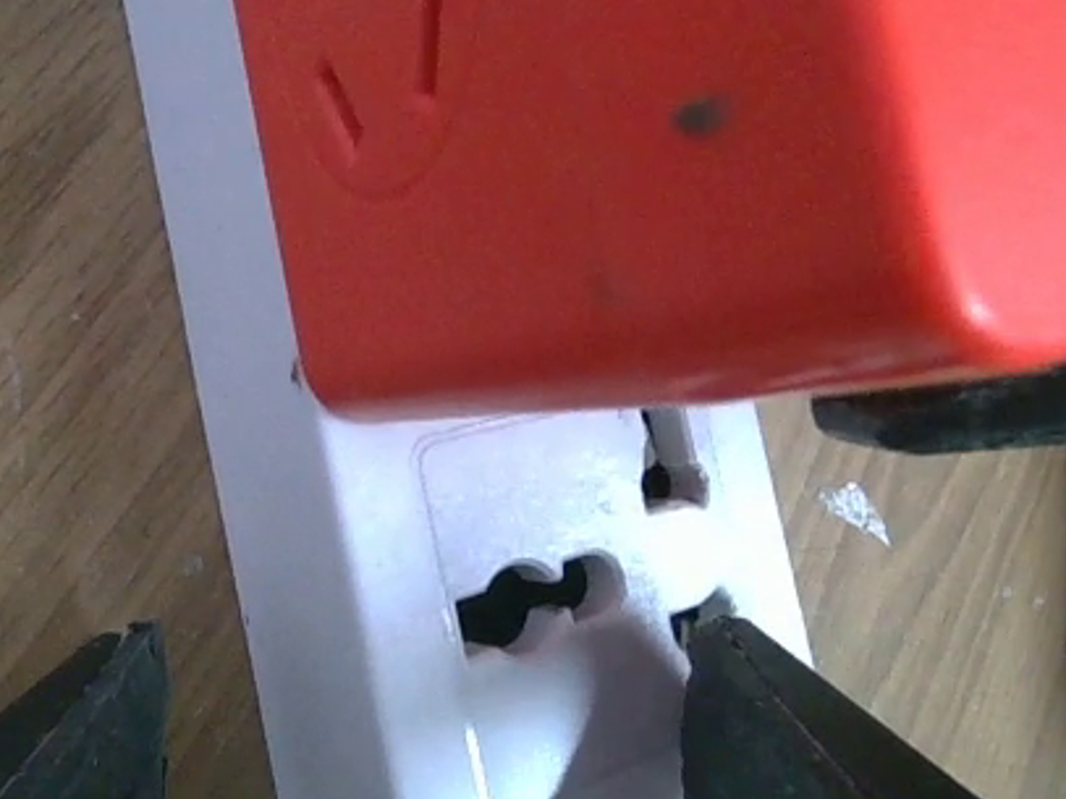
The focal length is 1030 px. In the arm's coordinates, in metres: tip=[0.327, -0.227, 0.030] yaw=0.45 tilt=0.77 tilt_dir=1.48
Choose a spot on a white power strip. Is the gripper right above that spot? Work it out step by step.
White power strip: pixel (477, 792)
Spot straight below the gripper: (420, 693)
Offset right in the picture ≈ 0.001 m
Offset up in the picture ≈ -0.007 m
Picture right, in the arm's axes = (cos(yaw), sin(yaw)) = (cos(0.45), sin(0.45)) = (0.900, 0.435)
Picture up, in the arm's axes = (-sin(yaw), cos(yaw)) = (-0.435, 0.900)
Move = offset right × picture right + offset up × picture up = 0.001 × (0.900, 0.435) + (-0.007) × (-0.435, 0.900) = (0.004, -0.006) m
New position = tip + move = (0.327, -0.227) + (0.004, -0.006) = (0.331, -0.233) m
Distance to move = √(0.004² + (-0.006)²) = 0.007 m
Lined up (within 0.02 m)? 0.007 < 0.02, so yes
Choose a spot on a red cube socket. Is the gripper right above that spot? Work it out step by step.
Red cube socket: pixel (721, 40)
Spot straight below the gripper: (420, 693)
Offset right in the picture ≈ -0.019 m, after correcting for the viewing angle (in raw pixels, the point is right of the landing spot)
Offset up in the picture ≈ 0.032 m
Picture right, in the arm's axes = (cos(yaw), sin(yaw)) = (cos(0.45), sin(0.45)) = (0.900, 0.435)
Picture up, in the arm's axes = (-sin(yaw), cos(yaw)) = (-0.435, 0.900)
Move = offset right × picture right + offset up × picture up = -0.019 × (0.900, 0.435) + 0.032 × (-0.435, 0.900) = (-0.031, 0.021) m
New position = tip + move = (0.327, -0.227) + (-0.031, 0.021) = (0.296, -0.206) m
Distance to move = √((-0.031)² + 0.021²) = 0.037 m
Lined up (within 0.02 m)? 0.037 ≥ 0.02, so no
